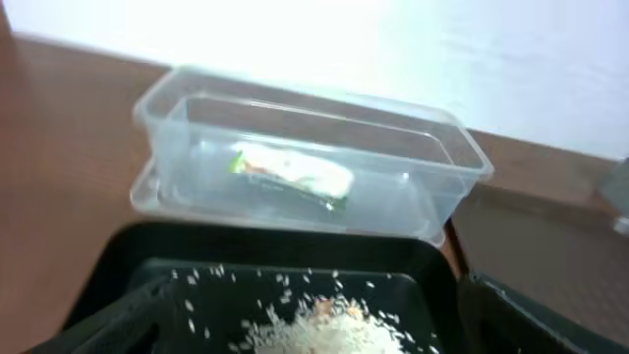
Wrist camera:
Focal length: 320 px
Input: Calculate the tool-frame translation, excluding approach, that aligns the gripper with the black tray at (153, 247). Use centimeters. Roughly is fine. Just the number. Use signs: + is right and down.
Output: (-13, 9)
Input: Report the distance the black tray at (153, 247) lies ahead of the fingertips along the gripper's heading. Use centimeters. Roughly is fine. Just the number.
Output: 13
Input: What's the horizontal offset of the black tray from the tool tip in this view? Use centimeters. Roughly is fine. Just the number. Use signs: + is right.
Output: -13
